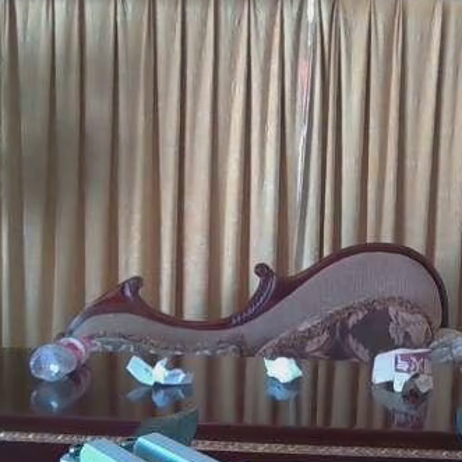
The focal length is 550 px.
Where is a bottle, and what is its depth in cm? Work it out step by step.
Pixel: (59, 359)
Edge pixels: (54, 342), (67, 375)
Span in pixels = sqrt((67 - 54)^2 + (375 - 342)^2) = 35 px
Real span ≈ 6.3 cm
Distance = focal length * real span / span in pixels = 550 * 6.3 / 35 = 99.0 cm
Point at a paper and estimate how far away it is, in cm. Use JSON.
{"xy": [285, 370], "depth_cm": 100.5}
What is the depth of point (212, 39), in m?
2.828
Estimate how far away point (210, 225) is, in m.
2.916
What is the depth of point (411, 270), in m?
2.366
